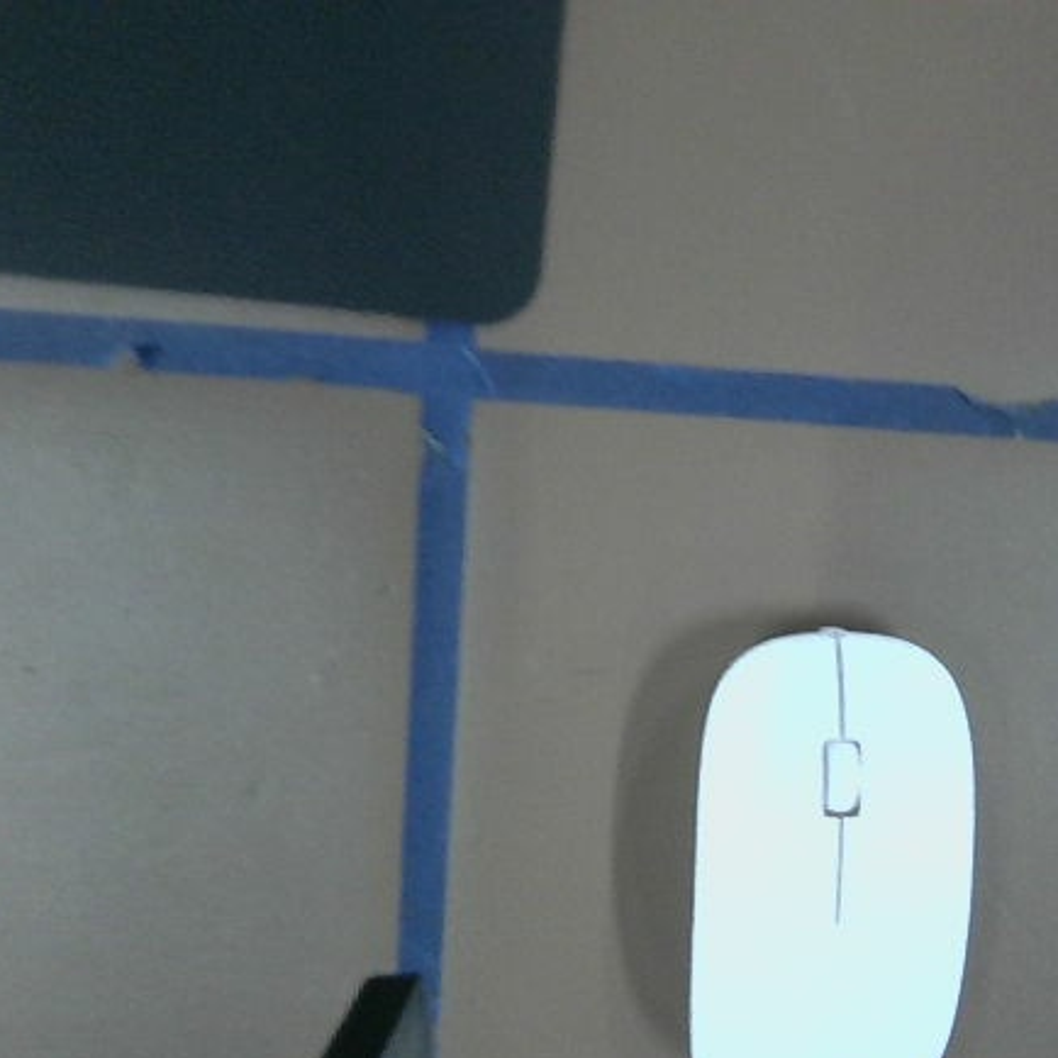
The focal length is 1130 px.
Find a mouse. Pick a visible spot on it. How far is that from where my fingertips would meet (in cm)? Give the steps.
Where the fingertips would meet: at (763, 993), depth: about 16.0 cm
Mouse: at (834, 773), depth: about 22.6 cm
Forward = object depth - fingertip depth = 22.6 - 16.0 = 6.6 cm
Right of the fingertips: about 1.9 cm
Down from the fingertips: about -2.0 cm
Straight-line distance = sqrt(forward^2 + right^2 + down^2) = sqrt(6.6^2 + 1.9^2 + (-2.0)^2) = 7.2 cm
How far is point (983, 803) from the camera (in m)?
0.252
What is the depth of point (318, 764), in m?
0.239
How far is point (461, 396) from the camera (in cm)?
22.3
